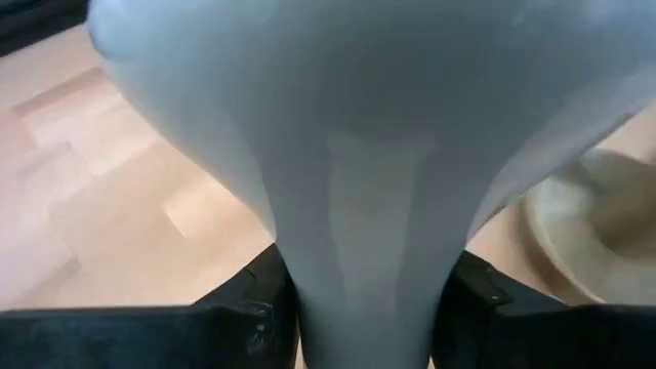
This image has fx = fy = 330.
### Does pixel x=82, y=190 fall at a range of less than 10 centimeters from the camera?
No.

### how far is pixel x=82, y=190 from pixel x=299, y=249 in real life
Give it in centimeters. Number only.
18.5

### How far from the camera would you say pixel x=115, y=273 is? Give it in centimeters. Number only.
16.6

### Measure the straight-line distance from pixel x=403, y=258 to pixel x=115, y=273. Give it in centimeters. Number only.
16.4

